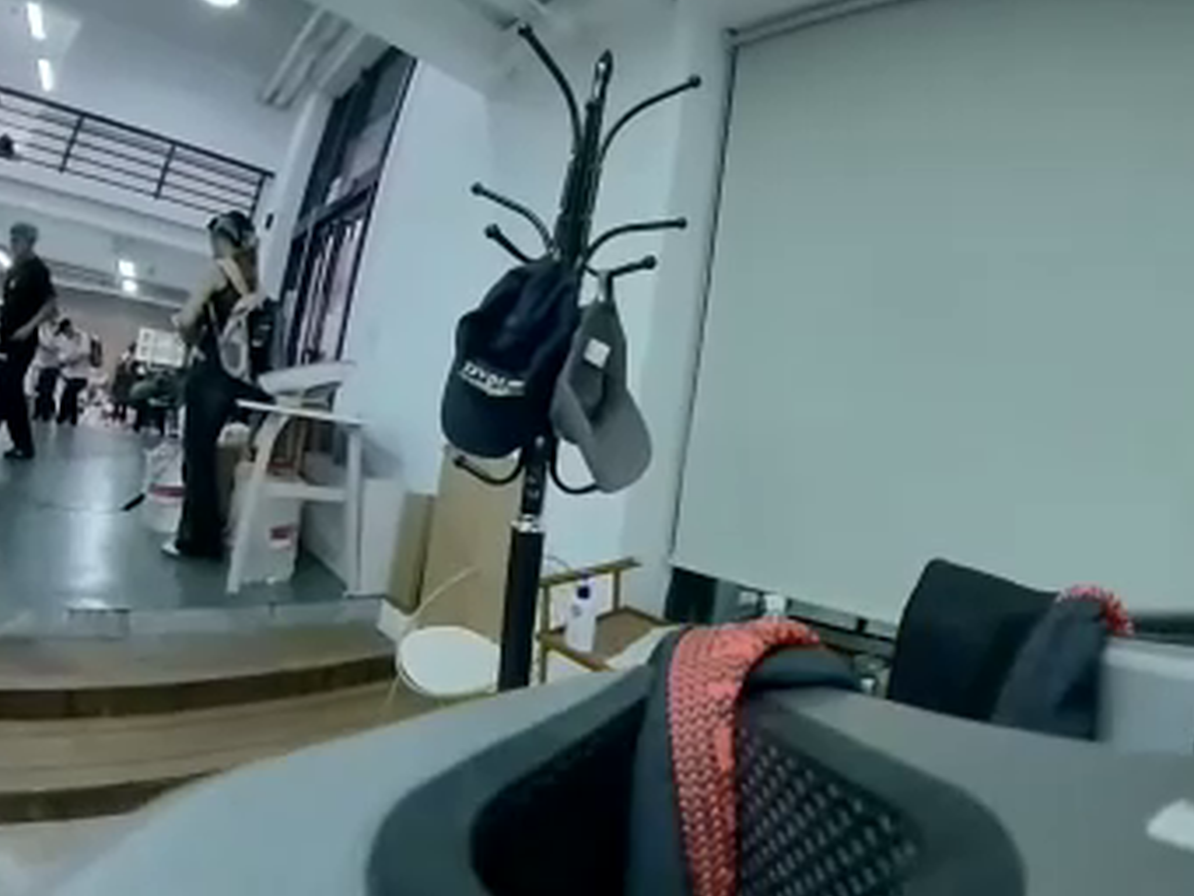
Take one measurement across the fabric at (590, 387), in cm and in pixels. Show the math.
True size ≈ 22.4 cm
Edge pixels: (576, 331), (616, 487)
Size in the image = sqrt((616 - 576)^2 + (487 - 331)^2) = 161 px
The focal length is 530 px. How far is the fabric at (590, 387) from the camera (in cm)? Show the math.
Distance from the camera = focal length * true size / size in the image = 530 * 22.4 / 161 = 73.7 cm
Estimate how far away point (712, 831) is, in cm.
7.8
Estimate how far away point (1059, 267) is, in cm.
102.1
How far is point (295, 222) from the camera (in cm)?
509.0
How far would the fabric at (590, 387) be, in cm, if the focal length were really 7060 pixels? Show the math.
Distance from the camera = focal length * true size / size in the image = 7060 * 22.4 / 161 = 982.3 cm
